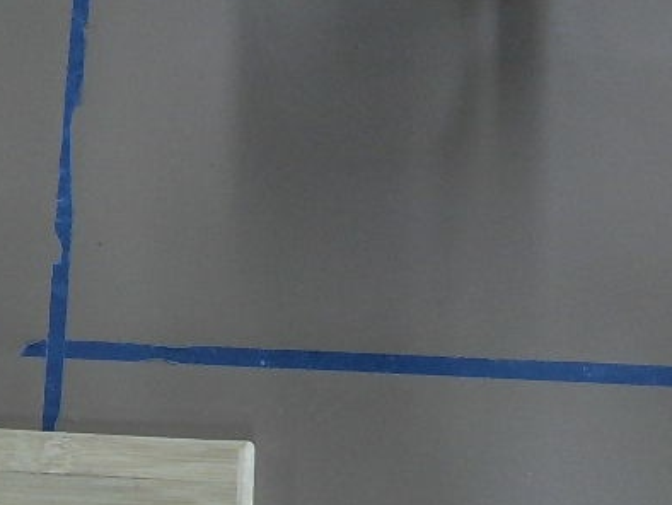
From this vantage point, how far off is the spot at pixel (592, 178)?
~0.396 m
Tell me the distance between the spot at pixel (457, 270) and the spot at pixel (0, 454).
~0.253 m
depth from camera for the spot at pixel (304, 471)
~0.403 m
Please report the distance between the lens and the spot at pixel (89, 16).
~0.441 m
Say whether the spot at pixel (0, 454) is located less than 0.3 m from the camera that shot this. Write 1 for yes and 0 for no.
0
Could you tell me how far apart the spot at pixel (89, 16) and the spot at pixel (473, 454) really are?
~0.313 m
